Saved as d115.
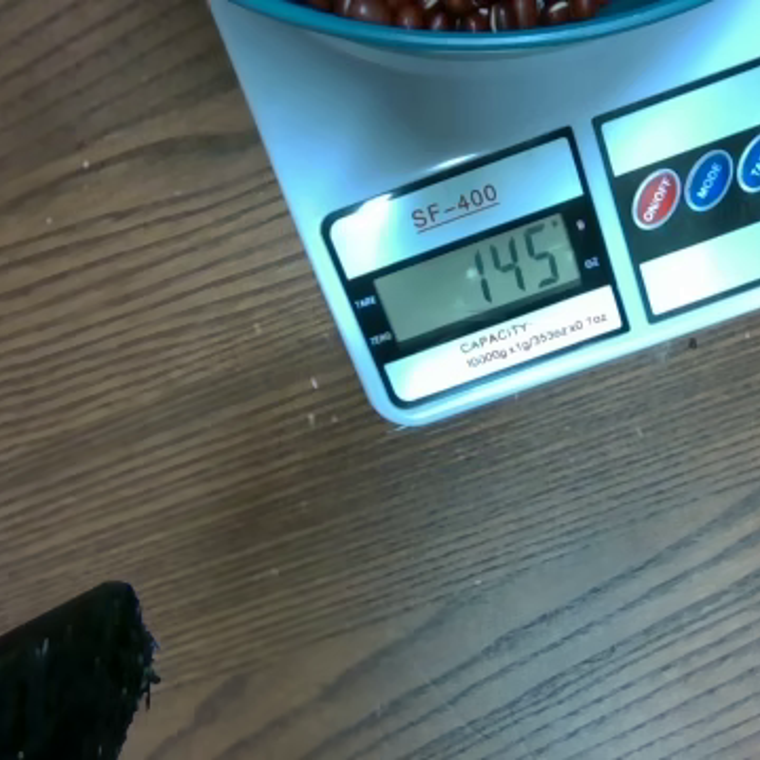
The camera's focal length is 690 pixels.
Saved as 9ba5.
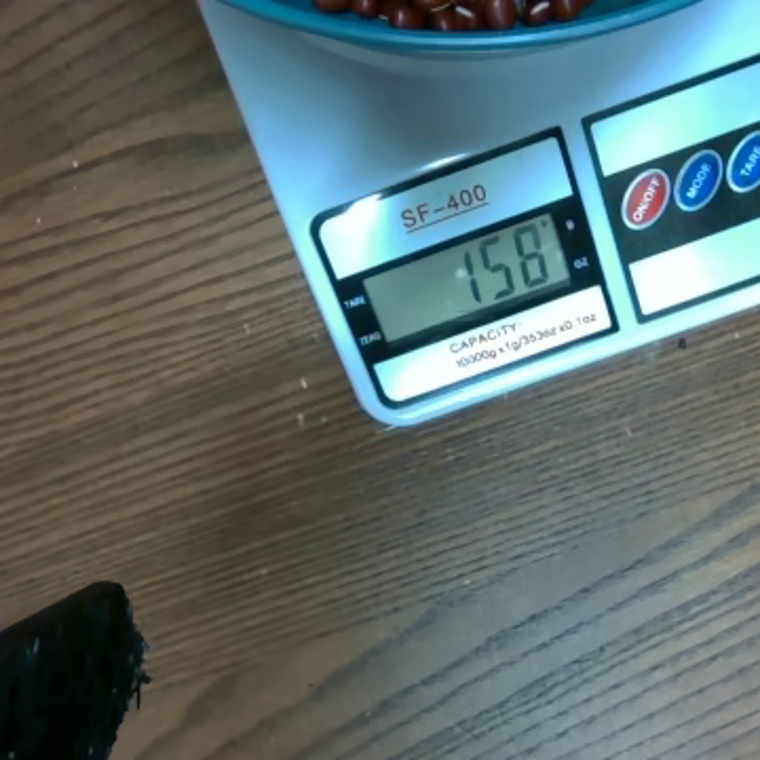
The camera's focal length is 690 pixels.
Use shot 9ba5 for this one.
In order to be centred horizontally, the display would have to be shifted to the left.
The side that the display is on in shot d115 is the right.
